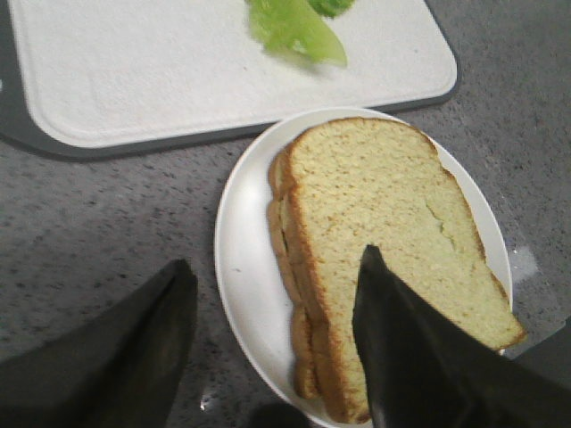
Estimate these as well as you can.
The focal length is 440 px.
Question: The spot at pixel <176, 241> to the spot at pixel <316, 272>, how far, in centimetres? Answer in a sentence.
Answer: In the real scene, the spot at pixel <176, 241> and the spot at pixel <316, 272> are separated by 7.4 cm, point to point.

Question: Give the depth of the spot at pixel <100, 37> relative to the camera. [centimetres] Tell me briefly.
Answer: The depth of the spot at pixel <100, 37> is 24.4 cm.

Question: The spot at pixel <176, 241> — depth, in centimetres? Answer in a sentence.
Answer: Along the camera's viewing axis, the spot at pixel <176, 241> is 22.1 cm out.

